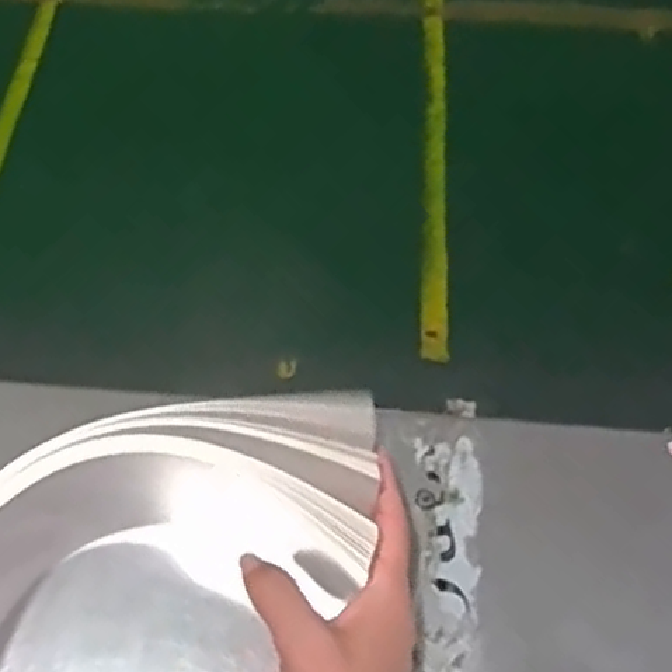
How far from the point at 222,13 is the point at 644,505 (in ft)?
1.707

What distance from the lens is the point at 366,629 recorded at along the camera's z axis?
435 mm

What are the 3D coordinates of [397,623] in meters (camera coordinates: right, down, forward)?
(0.027, 0.130, 0.449)

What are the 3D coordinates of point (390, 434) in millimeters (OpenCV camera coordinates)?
(33, 59, 592)

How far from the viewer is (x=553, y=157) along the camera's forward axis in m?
0.907

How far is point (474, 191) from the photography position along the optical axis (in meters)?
0.924

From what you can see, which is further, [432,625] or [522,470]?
[522,470]

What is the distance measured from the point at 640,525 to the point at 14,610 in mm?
363

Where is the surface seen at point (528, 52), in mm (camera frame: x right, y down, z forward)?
(179, -266, 870)

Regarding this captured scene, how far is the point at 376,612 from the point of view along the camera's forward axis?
1.446 feet

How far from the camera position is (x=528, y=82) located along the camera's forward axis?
883 mm

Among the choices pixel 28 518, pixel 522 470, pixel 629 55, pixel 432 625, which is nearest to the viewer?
pixel 28 518

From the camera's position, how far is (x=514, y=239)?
0.930 meters

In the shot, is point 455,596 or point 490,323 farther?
point 490,323

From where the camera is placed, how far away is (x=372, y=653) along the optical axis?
432mm

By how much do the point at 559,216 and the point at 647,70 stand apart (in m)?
0.156

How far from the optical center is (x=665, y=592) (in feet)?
1.838

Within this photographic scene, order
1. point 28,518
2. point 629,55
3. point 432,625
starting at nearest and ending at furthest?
point 28,518 → point 432,625 → point 629,55

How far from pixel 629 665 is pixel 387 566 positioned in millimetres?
175

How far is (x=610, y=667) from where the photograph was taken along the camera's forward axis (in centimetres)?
54.3

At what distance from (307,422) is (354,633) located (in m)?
0.097

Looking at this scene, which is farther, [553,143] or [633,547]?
[553,143]

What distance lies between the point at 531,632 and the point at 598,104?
1.717 ft
